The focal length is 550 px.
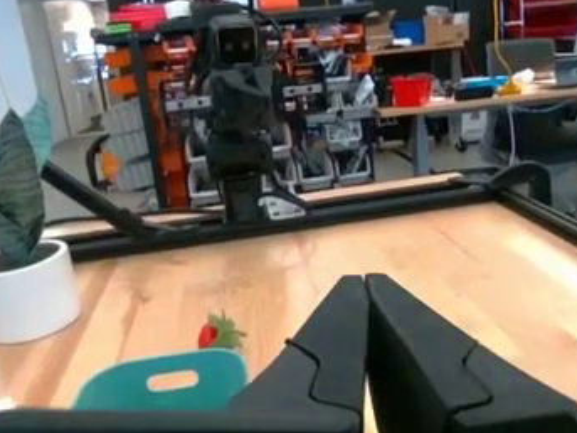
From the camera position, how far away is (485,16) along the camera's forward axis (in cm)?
462.0

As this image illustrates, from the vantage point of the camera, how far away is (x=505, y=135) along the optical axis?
118.58 inches

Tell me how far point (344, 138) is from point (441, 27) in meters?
2.146

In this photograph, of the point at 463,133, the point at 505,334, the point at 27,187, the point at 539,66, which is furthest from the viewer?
the point at 463,133

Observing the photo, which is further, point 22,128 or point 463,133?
point 463,133

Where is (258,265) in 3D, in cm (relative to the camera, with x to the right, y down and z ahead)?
(-3.7, 6.1, 68.9)

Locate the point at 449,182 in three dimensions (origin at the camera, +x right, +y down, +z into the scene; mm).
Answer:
(265, -56, 884)

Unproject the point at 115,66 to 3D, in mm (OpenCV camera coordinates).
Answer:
(-907, -788, 2876)

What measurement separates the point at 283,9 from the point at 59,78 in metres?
3.439

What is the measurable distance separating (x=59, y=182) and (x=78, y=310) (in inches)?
8.11

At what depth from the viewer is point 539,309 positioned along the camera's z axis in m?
0.498

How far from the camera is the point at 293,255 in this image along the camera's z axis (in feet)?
2.318

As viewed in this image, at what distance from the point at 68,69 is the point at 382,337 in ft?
18.300

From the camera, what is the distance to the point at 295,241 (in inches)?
29.74

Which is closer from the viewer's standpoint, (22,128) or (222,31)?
(22,128)

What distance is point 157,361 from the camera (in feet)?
1.232

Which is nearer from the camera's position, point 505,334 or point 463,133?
point 505,334

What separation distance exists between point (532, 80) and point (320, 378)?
310.2 centimetres

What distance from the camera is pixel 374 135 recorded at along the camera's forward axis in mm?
2588

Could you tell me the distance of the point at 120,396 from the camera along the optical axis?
14.33 inches

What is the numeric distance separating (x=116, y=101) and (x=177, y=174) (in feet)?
2.197

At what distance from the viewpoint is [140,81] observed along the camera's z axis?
2.739 m

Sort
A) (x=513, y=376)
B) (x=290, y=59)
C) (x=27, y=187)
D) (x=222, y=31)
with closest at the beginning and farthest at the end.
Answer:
(x=513, y=376) → (x=27, y=187) → (x=222, y=31) → (x=290, y=59)
